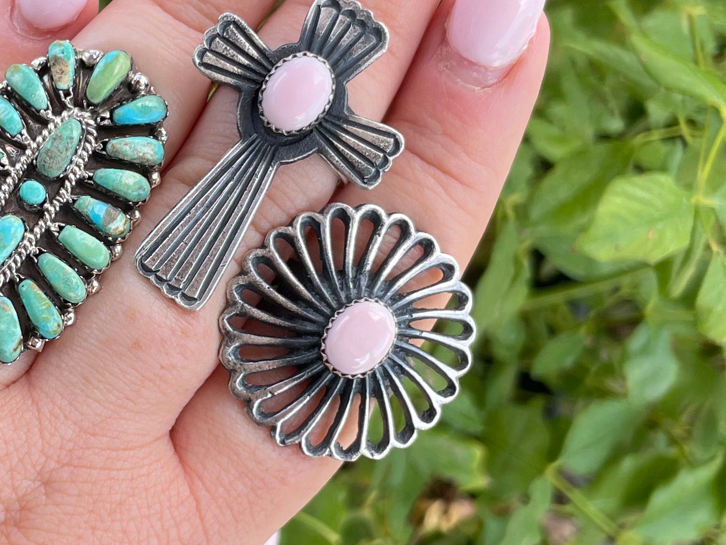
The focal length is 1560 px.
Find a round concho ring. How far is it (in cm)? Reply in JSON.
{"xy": [347, 331], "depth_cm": 23.5}
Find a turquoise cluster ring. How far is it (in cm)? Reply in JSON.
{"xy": [30, 203], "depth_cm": 24.0}
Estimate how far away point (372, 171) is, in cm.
24.6
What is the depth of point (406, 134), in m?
0.254
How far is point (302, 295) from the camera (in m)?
0.239
